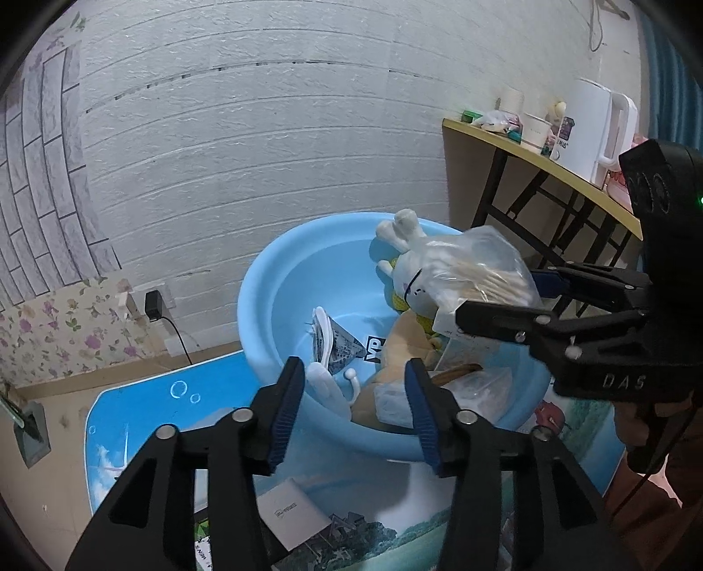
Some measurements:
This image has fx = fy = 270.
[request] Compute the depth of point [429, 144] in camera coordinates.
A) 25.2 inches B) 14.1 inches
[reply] A)
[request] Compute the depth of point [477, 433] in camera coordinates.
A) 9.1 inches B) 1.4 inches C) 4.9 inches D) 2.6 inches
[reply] D)
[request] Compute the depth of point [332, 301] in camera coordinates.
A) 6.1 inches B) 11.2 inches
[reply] B)
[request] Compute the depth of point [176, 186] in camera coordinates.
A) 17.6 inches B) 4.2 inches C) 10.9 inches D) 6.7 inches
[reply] A)
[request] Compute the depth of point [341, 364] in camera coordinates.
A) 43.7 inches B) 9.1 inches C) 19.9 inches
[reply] B)
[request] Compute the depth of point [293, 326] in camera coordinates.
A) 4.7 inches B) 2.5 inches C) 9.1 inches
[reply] C)
